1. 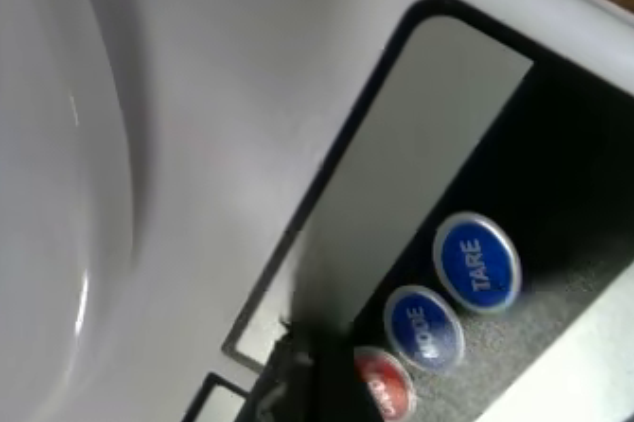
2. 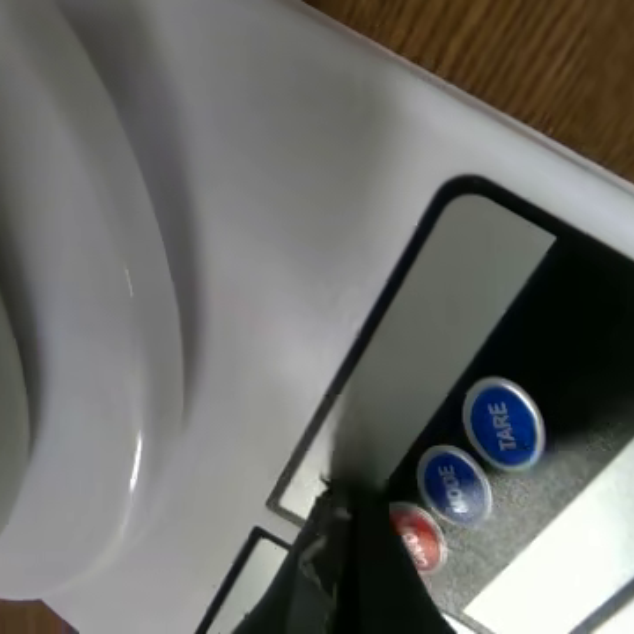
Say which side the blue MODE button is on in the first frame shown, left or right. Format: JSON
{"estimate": "right"}
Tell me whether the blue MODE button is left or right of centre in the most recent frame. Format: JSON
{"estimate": "right"}
